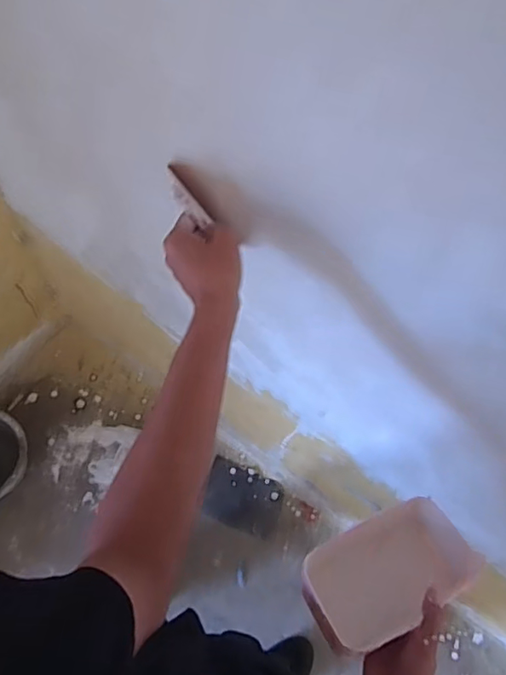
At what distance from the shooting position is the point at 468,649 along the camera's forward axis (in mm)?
1430

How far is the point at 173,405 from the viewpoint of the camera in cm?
46.6

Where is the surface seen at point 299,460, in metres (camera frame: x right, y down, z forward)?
(0.115, 0.304, 1.332)

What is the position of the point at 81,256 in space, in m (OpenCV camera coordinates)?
(-0.341, -0.160, 1.072)

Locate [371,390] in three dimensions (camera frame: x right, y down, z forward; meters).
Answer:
(0.170, 0.076, 0.770)

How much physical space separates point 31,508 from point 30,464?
0.12 meters

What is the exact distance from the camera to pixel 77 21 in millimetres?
605

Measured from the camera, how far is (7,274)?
49.04 inches

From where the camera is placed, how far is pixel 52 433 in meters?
1.50

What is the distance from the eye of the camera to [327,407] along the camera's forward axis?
90.9 centimetres

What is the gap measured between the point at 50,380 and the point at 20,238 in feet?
1.74

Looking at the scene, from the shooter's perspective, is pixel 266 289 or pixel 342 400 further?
pixel 342 400

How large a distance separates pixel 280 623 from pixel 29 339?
1048 millimetres

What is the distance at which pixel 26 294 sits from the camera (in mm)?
1337

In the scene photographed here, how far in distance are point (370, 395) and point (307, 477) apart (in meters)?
0.66

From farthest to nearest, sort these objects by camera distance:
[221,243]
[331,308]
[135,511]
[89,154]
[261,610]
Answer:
[261,610] → [89,154] → [331,308] → [221,243] → [135,511]

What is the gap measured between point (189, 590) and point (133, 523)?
43.35 inches

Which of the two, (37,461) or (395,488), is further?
(37,461)

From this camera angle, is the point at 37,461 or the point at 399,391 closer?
the point at 399,391

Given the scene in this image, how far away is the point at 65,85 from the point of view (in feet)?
2.25

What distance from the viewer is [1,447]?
143.2cm

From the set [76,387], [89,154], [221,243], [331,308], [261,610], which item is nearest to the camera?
[221,243]

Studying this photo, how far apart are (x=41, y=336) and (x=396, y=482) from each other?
3.539ft
